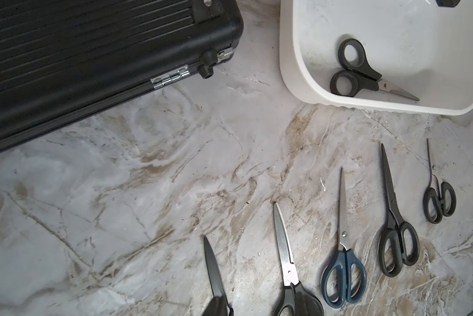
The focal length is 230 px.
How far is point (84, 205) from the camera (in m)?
0.21
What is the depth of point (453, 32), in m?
0.28
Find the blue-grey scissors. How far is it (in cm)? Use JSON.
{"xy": [345, 259], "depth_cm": 29.2}
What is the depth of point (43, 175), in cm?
19.9
